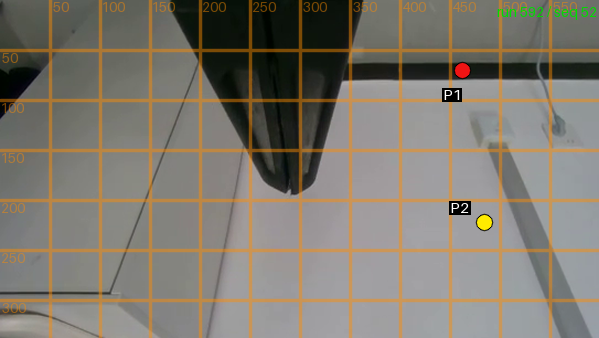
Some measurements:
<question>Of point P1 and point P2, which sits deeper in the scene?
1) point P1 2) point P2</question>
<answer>1)</answer>
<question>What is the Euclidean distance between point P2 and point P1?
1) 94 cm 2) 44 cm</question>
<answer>2)</answer>
